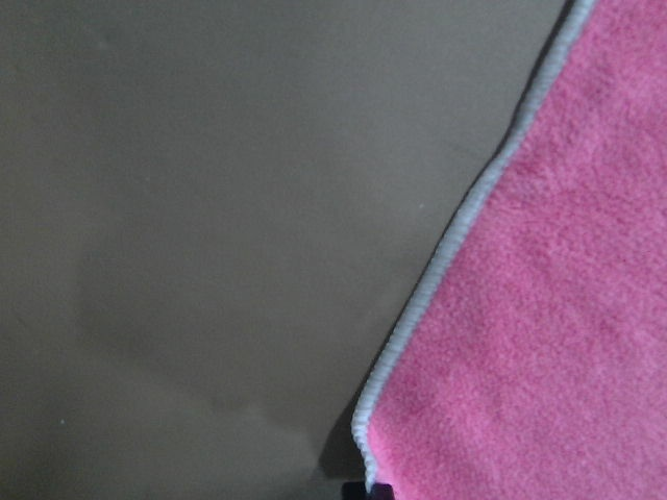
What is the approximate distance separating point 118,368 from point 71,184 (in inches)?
2.52

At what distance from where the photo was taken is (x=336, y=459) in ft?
0.564

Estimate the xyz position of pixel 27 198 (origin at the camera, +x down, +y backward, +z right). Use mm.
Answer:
(-18, -161, -102)

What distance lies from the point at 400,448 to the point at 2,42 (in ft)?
0.617

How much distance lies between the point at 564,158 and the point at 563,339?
6.0 cm

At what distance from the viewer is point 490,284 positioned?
0.161 metres

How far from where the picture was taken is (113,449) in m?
0.171

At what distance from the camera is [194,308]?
0.542ft

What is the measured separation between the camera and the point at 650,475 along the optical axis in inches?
6.63

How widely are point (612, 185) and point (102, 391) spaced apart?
0.606ft

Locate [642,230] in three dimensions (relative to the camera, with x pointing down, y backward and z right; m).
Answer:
(-0.007, -0.158, 0.101)

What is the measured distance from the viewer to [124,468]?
0.563 ft

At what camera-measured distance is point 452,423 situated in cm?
16.6

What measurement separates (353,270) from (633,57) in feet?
0.366

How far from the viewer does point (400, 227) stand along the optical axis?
0.532 feet

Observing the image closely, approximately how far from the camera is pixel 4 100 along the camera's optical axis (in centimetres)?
15.7

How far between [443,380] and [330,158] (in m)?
0.084

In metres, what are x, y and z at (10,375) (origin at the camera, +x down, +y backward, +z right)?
(0.043, -0.167, -0.112)
